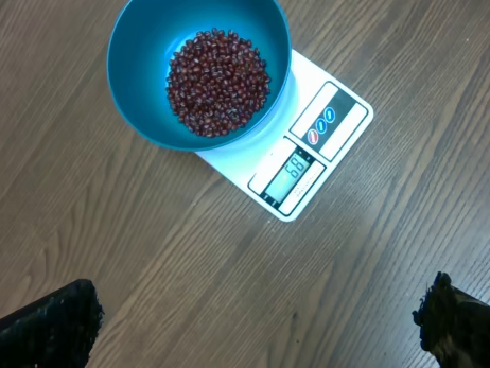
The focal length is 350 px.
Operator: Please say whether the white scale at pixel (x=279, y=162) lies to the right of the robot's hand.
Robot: yes
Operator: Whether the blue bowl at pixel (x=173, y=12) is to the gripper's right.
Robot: no
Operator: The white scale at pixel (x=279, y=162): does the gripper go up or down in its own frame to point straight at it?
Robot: down
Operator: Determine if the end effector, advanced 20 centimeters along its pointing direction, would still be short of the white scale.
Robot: yes
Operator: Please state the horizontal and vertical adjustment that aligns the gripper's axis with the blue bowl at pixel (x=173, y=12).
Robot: left: 9.3 centimeters, up: 7.0 centimeters
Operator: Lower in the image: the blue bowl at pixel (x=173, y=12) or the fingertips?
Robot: the fingertips
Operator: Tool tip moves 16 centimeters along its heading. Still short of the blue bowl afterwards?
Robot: yes
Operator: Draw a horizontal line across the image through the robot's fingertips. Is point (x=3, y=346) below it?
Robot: yes
